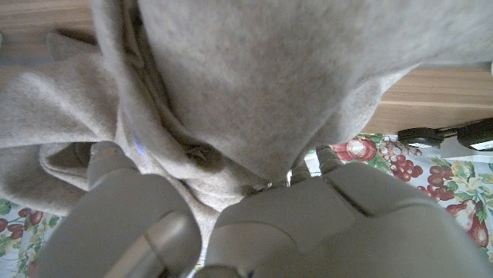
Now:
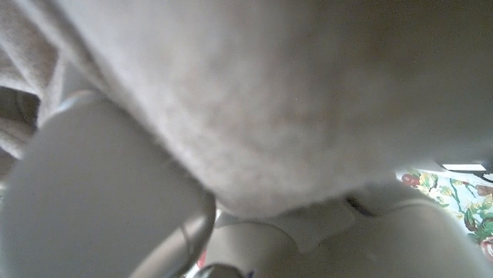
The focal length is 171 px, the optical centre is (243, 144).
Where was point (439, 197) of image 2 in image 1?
[482, 187]
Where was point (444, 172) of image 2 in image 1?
[477, 155]
